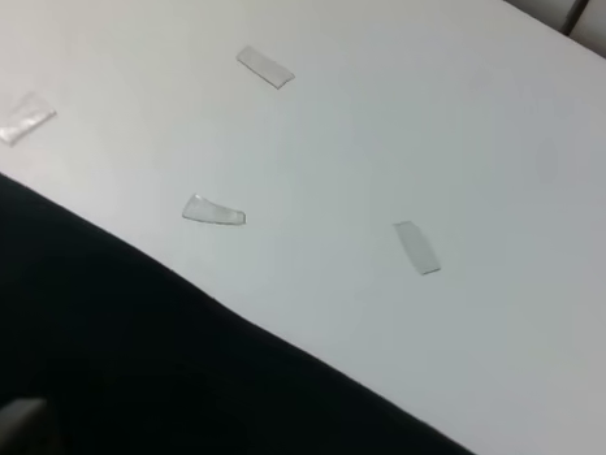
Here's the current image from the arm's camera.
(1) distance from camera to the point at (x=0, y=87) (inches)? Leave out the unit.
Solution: 15.4
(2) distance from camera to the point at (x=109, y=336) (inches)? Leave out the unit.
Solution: 13.6
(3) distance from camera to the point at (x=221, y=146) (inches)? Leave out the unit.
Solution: 15.2
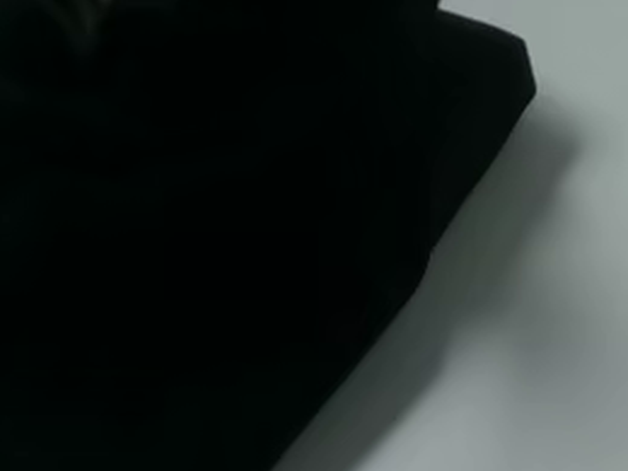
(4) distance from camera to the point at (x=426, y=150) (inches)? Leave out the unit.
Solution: 16.3
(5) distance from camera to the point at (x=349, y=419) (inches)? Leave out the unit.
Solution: 15.0
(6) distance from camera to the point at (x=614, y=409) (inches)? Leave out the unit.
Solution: 15.0
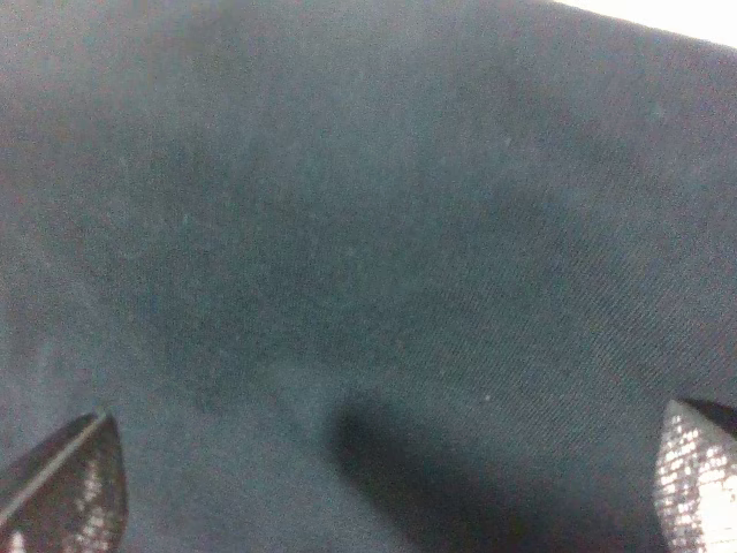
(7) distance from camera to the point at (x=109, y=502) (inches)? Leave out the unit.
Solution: 4.7
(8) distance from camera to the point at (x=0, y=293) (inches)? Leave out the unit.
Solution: 6.9
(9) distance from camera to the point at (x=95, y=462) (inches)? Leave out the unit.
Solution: 4.4
